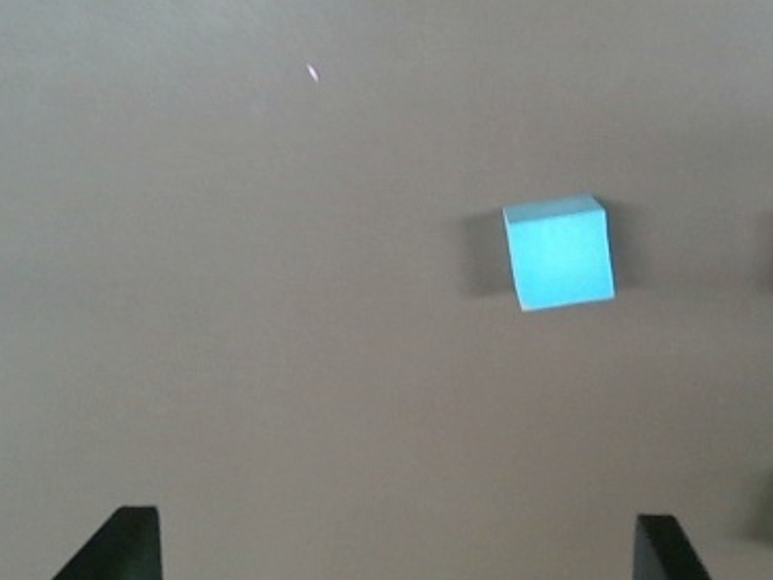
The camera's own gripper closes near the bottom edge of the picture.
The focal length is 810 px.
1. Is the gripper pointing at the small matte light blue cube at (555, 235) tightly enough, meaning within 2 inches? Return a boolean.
False
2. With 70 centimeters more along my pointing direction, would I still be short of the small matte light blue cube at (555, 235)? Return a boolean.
False
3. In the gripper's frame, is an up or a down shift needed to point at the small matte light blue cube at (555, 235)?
Up
